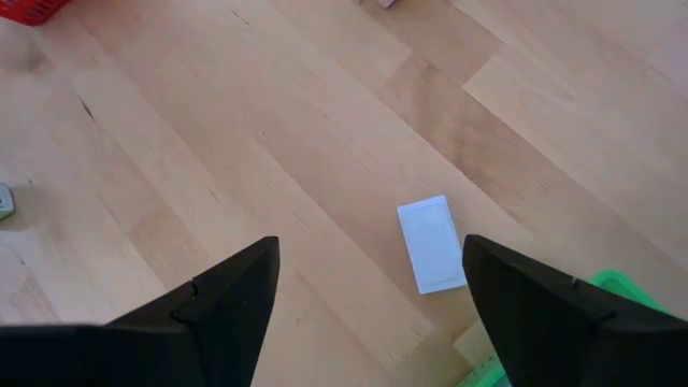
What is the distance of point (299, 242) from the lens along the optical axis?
0.899 ft

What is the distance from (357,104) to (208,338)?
0.789ft

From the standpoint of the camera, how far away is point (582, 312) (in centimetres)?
6.1

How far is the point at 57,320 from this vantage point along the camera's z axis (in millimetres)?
308

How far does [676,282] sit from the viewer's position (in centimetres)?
22.1

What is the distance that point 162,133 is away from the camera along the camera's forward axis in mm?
313

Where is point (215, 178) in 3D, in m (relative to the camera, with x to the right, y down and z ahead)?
(-0.108, -0.011, 0.296)

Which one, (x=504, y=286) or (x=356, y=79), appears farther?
(x=356, y=79)

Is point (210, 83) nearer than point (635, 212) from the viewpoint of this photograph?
No

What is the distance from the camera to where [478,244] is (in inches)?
3.80

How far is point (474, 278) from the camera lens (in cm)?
9.9

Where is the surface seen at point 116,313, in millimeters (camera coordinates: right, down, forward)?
(-194, 104, 297)

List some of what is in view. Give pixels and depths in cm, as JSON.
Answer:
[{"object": "flat white card", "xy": [432, 244], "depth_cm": 23.9}]

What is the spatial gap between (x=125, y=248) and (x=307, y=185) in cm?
17.4

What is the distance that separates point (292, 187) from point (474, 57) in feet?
0.569

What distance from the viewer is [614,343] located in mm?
54

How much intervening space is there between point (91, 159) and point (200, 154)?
11.4cm
